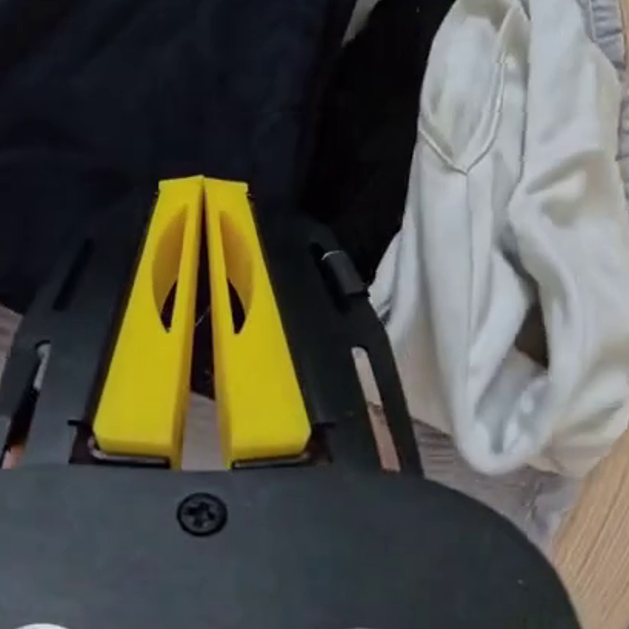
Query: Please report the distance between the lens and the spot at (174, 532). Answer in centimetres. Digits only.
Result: 5.1
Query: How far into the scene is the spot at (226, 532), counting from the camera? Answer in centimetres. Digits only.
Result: 5.3
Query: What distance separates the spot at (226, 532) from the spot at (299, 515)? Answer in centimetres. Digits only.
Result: 0.9
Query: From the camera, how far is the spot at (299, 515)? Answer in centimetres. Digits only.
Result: 5.6
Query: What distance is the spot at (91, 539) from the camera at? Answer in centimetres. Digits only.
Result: 4.8
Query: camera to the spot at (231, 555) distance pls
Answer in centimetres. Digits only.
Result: 5.1
